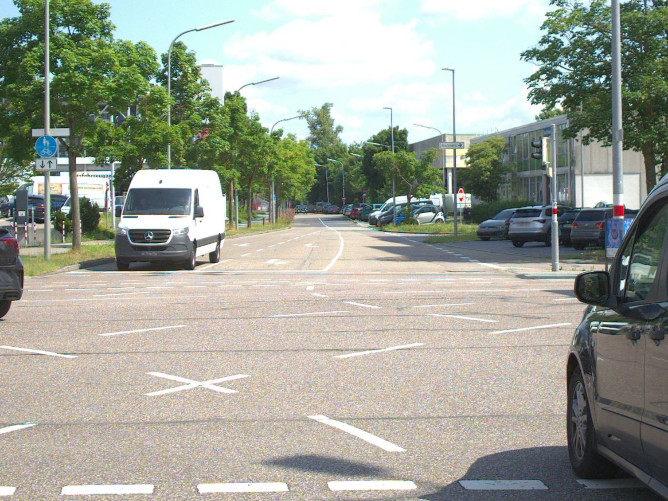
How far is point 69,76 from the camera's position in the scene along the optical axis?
41.9 meters

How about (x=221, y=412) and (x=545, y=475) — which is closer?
(x=545, y=475)

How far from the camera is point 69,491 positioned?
8151 mm

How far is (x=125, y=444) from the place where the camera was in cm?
959

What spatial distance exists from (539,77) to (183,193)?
13.2 meters

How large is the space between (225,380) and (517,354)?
341 centimetres

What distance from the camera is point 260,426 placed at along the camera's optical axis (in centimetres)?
1028

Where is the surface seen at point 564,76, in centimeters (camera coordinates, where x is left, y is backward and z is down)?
(-719, -4732, -538)

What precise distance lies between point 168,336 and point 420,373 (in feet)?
13.7

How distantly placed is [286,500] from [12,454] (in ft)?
7.40

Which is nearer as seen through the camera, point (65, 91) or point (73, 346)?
point (73, 346)

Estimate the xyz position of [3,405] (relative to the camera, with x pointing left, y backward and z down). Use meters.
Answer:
(2.47, -11.35, 1.15)

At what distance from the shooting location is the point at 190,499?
8005 mm

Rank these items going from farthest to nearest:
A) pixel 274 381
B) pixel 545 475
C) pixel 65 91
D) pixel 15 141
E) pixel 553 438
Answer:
pixel 15 141, pixel 65 91, pixel 274 381, pixel 553 438, pixel 545 475

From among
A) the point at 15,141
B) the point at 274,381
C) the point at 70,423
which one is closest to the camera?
the point at 70,423

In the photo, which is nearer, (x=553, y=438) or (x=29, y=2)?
(x=553, y=438)

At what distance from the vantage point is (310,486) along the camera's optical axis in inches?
326

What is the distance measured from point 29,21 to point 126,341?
29447mm

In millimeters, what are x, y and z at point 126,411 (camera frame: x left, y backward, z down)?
(1497, -10968, 1156)

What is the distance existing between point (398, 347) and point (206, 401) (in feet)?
13.6

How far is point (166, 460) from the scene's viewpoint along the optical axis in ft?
29.8

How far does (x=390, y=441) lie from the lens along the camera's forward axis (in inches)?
379

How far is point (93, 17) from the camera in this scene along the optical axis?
4336 centimetres
